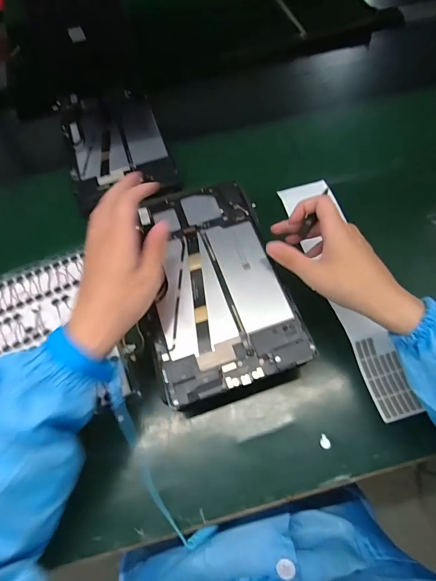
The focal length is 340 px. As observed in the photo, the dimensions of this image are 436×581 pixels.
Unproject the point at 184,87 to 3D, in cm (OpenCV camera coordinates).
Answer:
(-6.7, -40.2, 68.3)

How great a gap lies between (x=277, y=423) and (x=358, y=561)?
0.636ft

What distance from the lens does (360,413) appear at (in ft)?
1.161

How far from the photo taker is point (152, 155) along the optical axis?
50.7 centimetres

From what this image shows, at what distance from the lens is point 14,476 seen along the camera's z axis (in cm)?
25.3

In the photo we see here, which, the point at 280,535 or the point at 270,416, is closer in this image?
the point at 270,416

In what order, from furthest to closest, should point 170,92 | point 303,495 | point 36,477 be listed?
point 170,92 > point 303,495 > point 36,477

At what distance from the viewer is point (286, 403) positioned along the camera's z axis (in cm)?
36.6

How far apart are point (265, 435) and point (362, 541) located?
0.198m

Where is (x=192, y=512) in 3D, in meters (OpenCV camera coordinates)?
(-0.024, 0.209, 0.323)

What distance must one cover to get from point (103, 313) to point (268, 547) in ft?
1.049

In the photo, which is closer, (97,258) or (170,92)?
(97,258)

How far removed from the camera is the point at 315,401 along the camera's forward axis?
364 mm

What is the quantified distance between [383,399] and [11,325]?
1.408 ft

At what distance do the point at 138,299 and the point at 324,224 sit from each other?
0.628 ft

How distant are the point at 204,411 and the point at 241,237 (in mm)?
198

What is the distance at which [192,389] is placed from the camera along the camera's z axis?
12.76 inches

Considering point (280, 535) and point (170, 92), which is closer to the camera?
point (280, 535)

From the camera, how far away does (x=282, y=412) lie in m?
0.361

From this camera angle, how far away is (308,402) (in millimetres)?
364

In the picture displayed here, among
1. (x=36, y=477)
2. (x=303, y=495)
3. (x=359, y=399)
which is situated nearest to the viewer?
(x=36, y=477)

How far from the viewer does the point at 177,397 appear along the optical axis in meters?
0.322

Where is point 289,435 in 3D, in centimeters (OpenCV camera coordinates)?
(7.2, 14.7, 35.0)
